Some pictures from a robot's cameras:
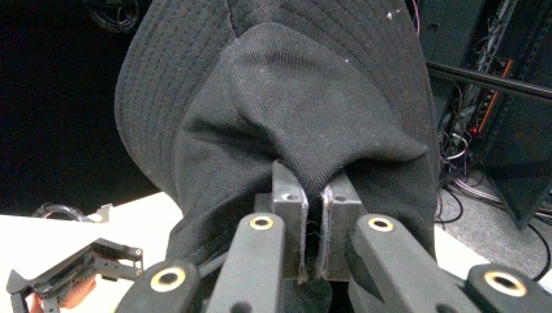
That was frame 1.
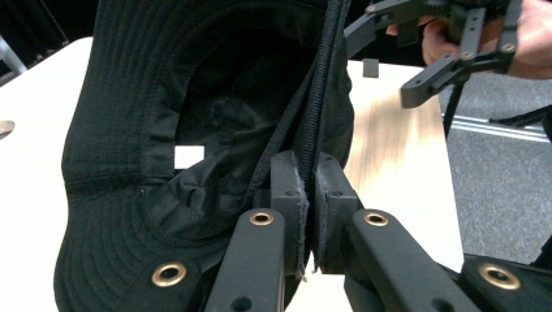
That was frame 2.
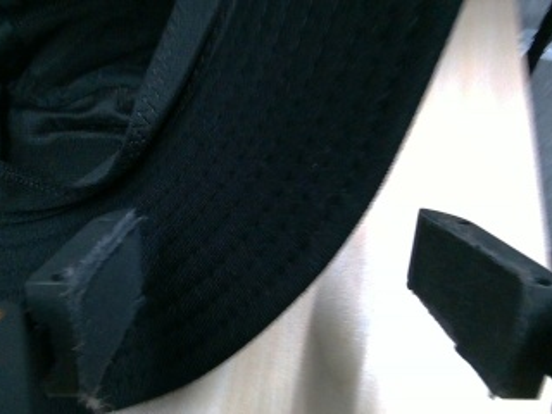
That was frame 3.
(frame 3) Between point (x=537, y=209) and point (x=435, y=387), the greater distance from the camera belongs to point (x=537, y=209).
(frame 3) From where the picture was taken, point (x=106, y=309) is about 2.9 inches away.
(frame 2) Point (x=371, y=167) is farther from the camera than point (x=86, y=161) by 3.6 inches.
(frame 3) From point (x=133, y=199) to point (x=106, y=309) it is 2.9 inches.
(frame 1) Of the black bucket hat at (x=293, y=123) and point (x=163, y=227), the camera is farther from point (x=163, y=227).
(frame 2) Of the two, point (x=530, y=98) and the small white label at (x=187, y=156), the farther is point (x=530, y=98).
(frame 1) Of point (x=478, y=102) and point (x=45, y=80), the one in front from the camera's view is point (x=45, y=80).
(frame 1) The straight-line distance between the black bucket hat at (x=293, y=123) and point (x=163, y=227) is 19.3 inches.
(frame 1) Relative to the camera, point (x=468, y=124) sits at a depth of 62.7 inches.
